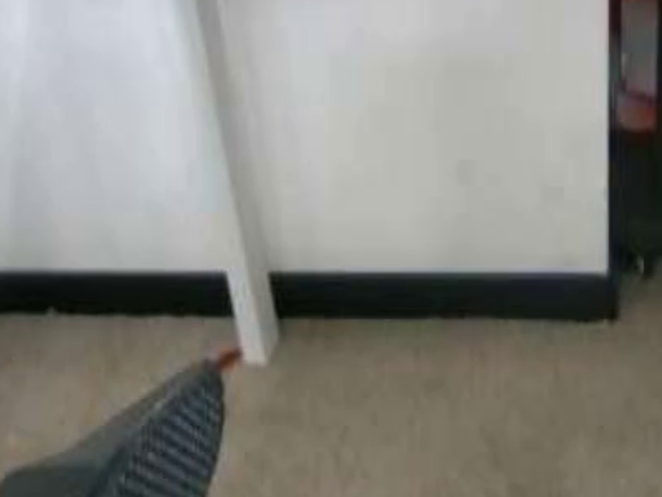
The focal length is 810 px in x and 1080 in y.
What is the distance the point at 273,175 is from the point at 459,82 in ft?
0.831

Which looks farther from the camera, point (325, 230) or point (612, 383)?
point (325, 230)

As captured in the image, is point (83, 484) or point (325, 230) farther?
point (325, 230)

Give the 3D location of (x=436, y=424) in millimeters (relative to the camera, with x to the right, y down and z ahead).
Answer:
(120, 148, 889)

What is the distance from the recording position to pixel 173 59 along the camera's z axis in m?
1.028

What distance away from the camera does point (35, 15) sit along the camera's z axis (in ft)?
3.461

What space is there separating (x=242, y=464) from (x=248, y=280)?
18.3 centimetres

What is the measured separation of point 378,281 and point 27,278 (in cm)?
49.0

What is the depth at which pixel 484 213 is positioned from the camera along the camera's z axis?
98.6 cm

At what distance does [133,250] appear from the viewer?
1144mm

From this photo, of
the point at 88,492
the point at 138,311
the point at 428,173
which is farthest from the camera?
the point at 138,311

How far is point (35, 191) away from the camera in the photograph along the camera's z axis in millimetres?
1146

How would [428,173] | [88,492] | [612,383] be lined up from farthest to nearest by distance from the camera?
[428,173] → [612,383] → [88,492]

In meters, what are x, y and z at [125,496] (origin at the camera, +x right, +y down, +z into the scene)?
(-0.022, 0.021, 0.095)

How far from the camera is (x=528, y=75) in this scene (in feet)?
2.988

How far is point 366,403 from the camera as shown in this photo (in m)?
0.941

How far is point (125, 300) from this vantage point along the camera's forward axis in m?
1.169

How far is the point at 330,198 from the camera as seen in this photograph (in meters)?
1.033

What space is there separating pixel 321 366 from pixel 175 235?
0.251m

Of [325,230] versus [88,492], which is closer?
[88,492]

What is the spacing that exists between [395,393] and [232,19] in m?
0.376

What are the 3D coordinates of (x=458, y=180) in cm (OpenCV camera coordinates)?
(15.9, -6.0, 98.0)

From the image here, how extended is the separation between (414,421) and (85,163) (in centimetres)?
50.6
